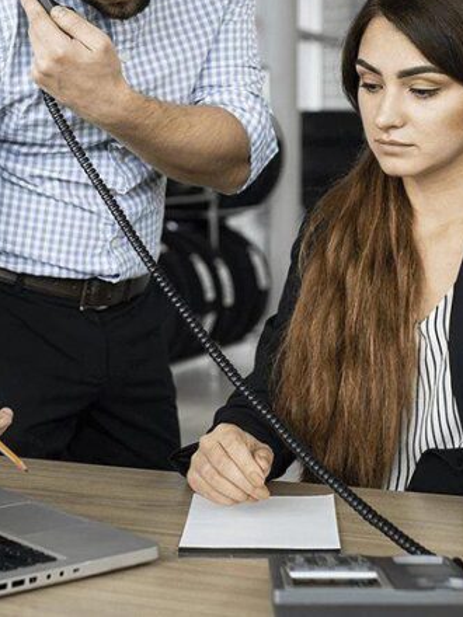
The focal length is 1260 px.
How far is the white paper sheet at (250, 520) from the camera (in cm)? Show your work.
Endpoints: (184, 524), (338, 524)
Physical span ≈ 16.1 cm
Span in the image = 338 − 184 = 154 px
Distance = focal length × physical span ÷ span in the image = 1260 × 16.1 ÷ 154 = 131.7 cm
